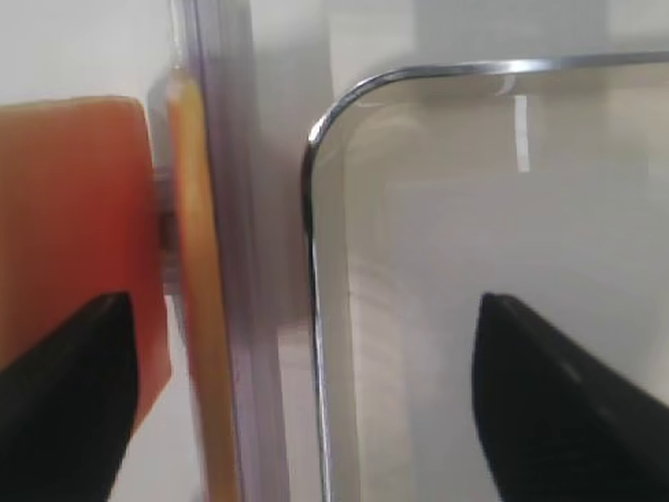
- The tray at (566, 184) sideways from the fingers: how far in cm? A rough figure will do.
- Right by 7 centimetres
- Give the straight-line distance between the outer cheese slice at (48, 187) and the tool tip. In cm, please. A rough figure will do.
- ~5 centimetres
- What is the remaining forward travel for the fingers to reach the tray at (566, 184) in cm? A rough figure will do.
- ~7 centimetres
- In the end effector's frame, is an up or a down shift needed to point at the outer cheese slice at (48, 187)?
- Up
